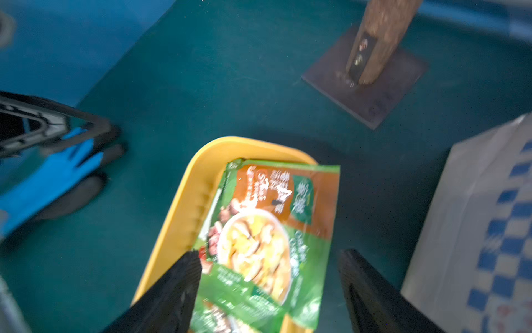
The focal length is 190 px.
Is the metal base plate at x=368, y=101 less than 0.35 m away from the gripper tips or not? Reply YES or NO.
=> YES
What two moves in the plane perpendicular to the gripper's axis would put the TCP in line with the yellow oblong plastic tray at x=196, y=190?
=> left 0.091 m and down 0.055 m
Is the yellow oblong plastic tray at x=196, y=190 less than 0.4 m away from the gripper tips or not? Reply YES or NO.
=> YES
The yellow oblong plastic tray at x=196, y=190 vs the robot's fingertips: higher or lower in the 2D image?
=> higher
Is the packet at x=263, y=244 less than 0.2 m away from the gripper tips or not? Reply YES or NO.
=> YES
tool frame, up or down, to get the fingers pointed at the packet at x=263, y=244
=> down
